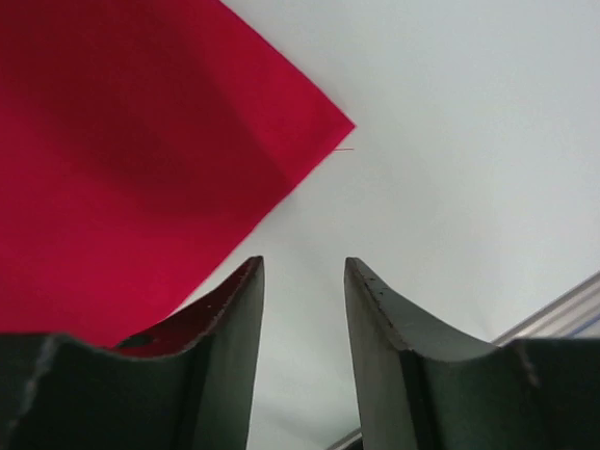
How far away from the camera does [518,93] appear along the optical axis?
185mm

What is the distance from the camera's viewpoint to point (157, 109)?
0.137 meters

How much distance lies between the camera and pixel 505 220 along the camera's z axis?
24.0 centimetres

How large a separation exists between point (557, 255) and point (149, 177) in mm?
275

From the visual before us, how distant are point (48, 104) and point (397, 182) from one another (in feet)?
0.470

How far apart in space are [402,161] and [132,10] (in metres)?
0.124

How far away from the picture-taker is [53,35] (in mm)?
115

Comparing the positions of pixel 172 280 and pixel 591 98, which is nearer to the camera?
pixel 172 280

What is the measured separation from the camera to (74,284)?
0.165 m

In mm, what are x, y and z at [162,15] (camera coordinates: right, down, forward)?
(-42, -64, 122)

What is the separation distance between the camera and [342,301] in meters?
0.234

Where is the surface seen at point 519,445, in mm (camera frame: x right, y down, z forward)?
(19, 19, 35)

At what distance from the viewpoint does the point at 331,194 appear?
0.186 m

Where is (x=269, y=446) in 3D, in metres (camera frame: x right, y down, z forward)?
(-0.022, 0.166, 0.305)

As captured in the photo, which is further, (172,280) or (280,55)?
(172,280)

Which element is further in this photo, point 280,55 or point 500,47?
point 500,47

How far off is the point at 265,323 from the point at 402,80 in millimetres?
141

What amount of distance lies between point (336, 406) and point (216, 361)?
0.829 ft

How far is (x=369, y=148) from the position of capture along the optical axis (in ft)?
0.581

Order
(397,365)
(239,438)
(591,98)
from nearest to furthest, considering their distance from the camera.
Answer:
(397,365), (239,438), (591,98)

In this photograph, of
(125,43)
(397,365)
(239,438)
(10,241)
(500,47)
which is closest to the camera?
(397,365)

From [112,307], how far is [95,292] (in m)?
0.011

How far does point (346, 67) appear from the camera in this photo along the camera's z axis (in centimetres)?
15.2
